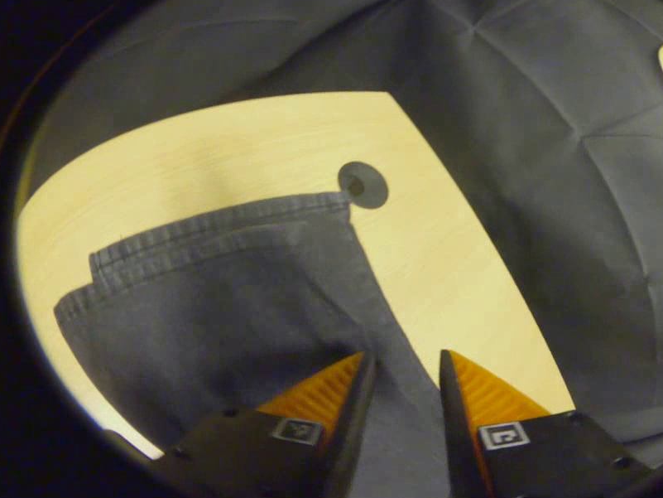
- distance camera the spot at pixel column 302, row 337
(in cm)
- About 16.7 cm.
- distance camera the jeans near column 239, row 297
(in cm)
- About 16.4 cm.
- distance camera the spot at pixel column 353, row 200
(in cm)
- About 22.7 cm.
